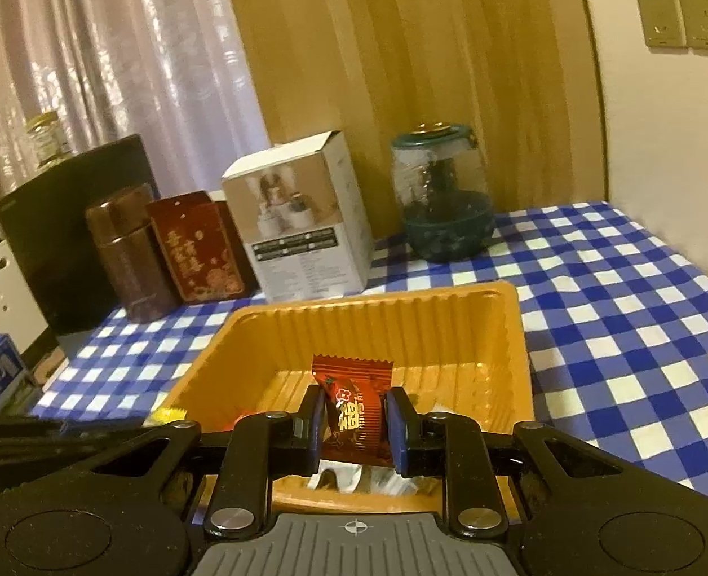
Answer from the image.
Q1. The surface at (472, 404) is how far from the tray @ (469, 312)?
A1. Roughly 7.7 cm.

Q2. How much more remote from the camera is the surface at (240, 255) than the surface at (237, 383)?
A2. Roughly 20.6 cm.

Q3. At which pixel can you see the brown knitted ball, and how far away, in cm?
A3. No brown knitted ball in this image.

